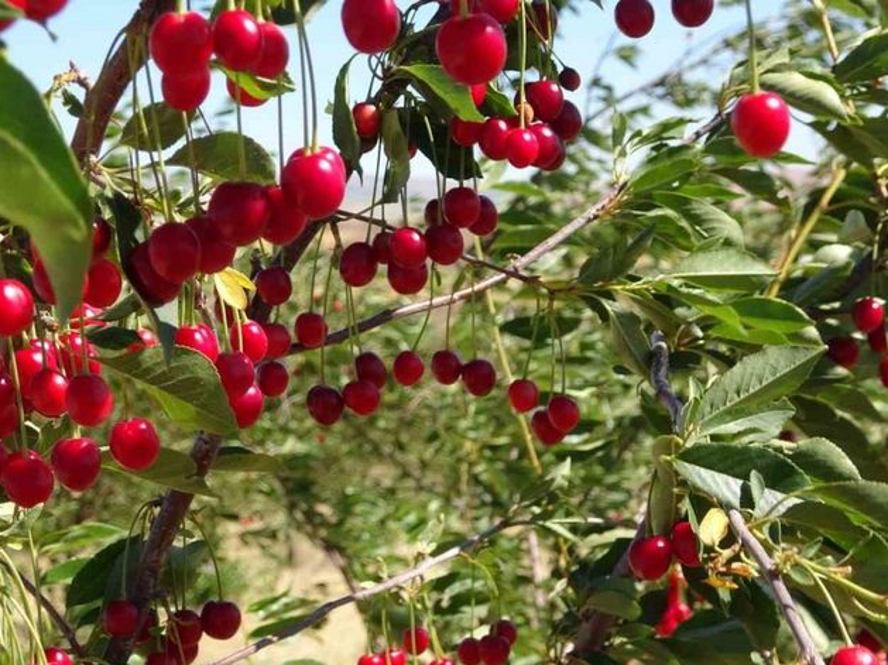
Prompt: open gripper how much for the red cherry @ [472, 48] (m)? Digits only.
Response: 0.023

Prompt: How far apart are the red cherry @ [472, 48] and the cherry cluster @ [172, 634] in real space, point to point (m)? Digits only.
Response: 0.310

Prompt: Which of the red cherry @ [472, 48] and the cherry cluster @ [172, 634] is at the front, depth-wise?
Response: red cherry

